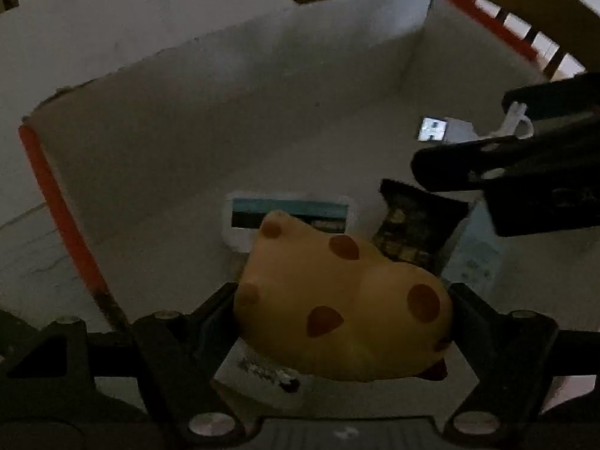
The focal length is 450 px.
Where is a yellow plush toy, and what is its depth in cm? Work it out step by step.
Pixel: (321, 302)
Opposite edges: (242, 274), (447, 346)
Span in the image = sqrt((447 - 242)^2 + (346 - 274)^2) = 217 px
Actual span ≈ 5.8 cm
Depth = focal length * actual span / span in the image = 450 * 5.8 / 217 = 12.0 cm
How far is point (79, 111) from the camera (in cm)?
16.6
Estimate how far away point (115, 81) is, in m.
0.173
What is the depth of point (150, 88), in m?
0.190
